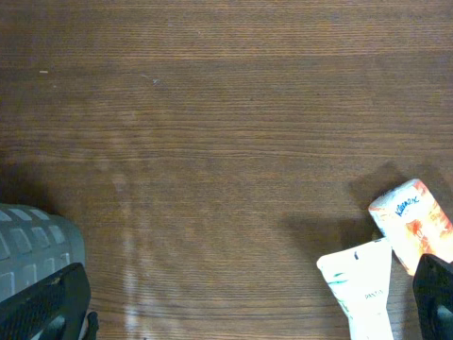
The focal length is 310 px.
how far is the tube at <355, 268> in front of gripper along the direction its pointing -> About 5.1 inches.
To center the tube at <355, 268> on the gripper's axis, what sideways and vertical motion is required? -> Right 3.8 inches, down 4.7 inches.
